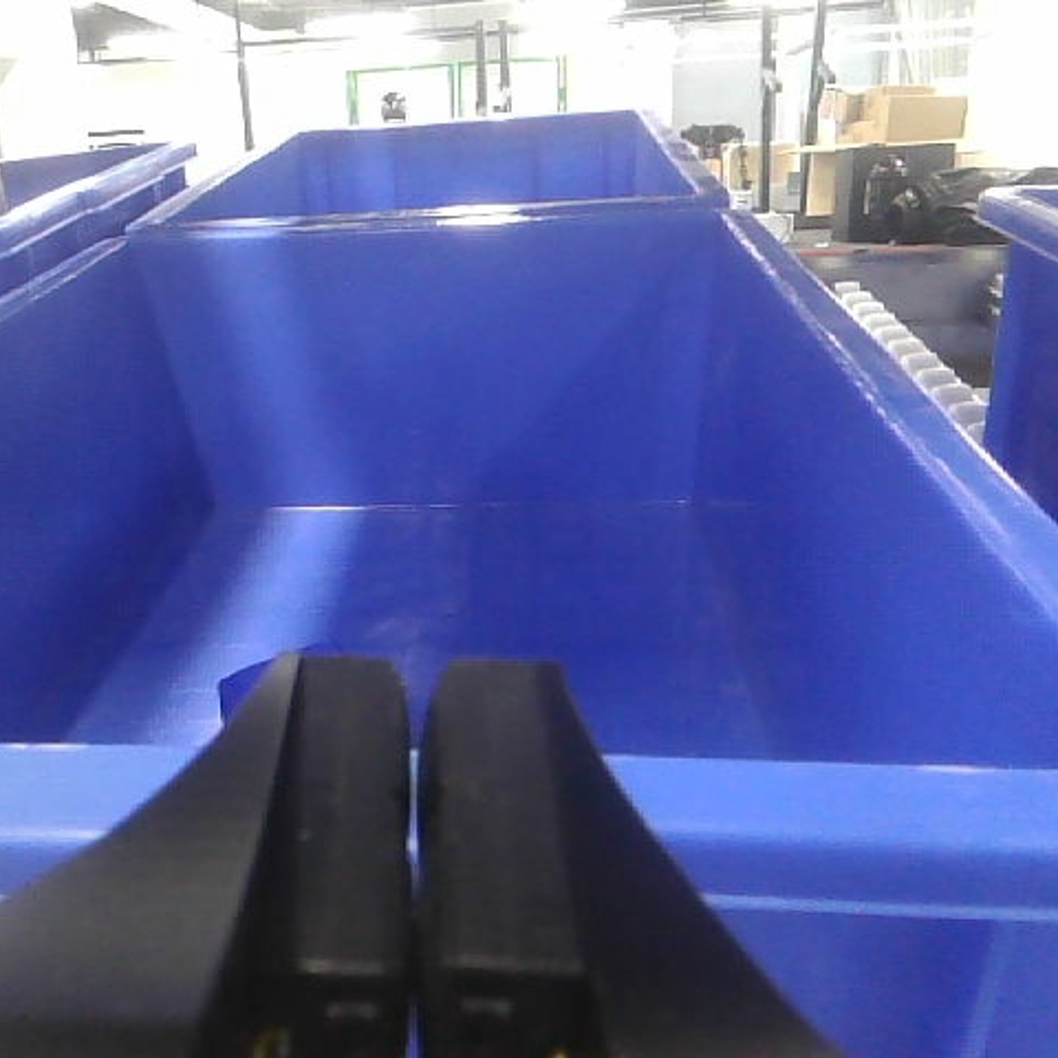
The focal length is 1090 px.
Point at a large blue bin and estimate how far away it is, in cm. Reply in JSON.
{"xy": [560, 159], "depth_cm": 93.1}
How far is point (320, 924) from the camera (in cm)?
8.0
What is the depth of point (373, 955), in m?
0.08
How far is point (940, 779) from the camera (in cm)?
16.7
